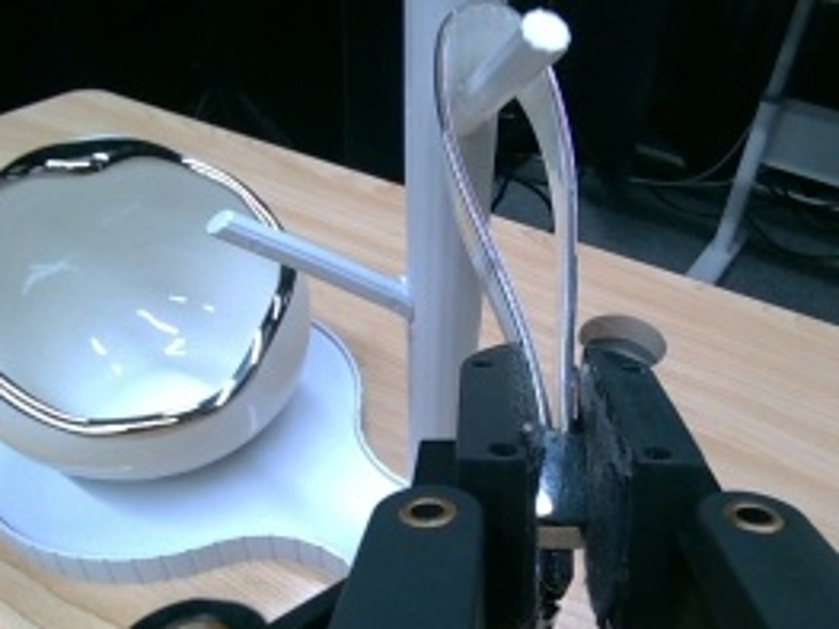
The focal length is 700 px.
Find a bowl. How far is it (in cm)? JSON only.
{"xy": [113, 301], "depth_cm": 30.3}
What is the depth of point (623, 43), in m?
1.54
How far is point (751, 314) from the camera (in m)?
0.43
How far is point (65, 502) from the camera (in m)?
0.28
